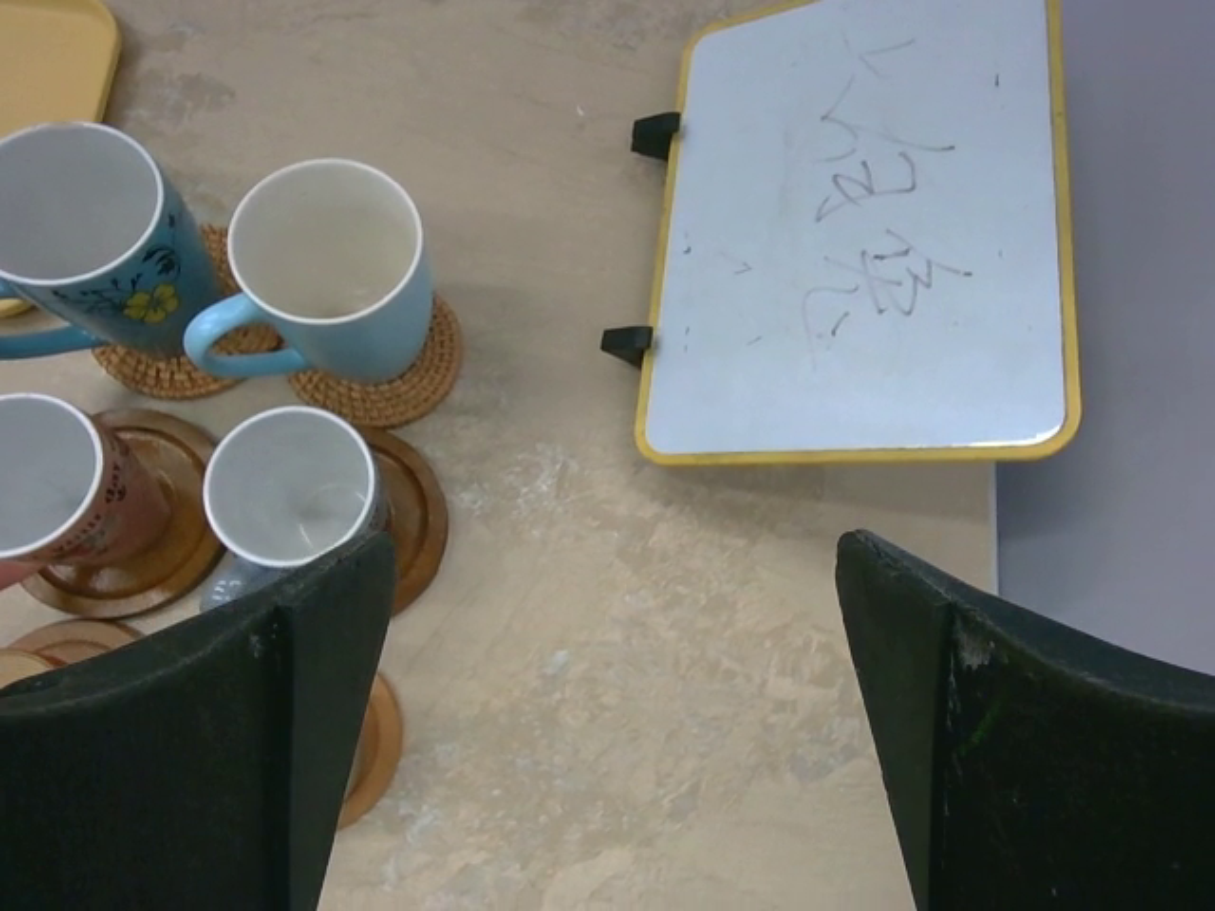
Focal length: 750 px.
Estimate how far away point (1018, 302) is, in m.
0.340
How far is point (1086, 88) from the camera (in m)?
0.489
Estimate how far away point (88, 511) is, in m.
0.296
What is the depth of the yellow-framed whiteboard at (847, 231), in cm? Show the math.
True size: about 21.2 cm
Edges: (661, 235), (1071, 227)
Apparent size = sqrt((1071 - 661)^2 + (235 - 227)^2) = 410 px
Distance = focal length * true size / apparent size = 750 * 21.2 / 410 = 38.8 cm
